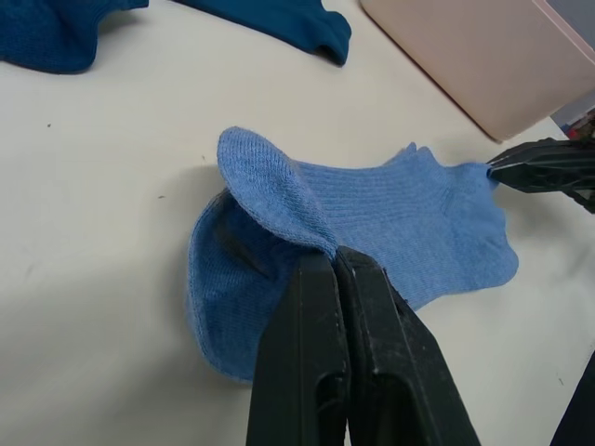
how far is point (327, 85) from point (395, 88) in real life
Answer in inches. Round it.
3 in

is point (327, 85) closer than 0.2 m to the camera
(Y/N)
N

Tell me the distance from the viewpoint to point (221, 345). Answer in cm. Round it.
11 cm

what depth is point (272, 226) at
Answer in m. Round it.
0.10 m

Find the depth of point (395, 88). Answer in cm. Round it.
31 cm

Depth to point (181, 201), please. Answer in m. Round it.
0.14 m

